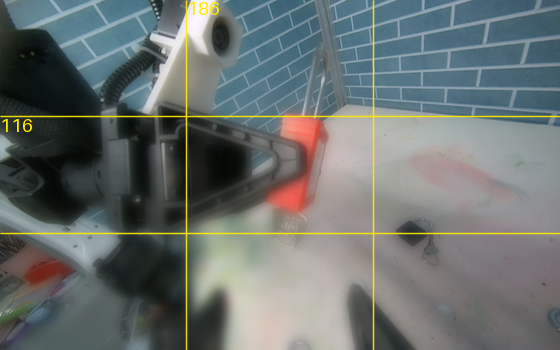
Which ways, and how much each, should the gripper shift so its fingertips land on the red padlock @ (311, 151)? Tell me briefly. Should be 15mm right, 56mm up and 33mm forward.
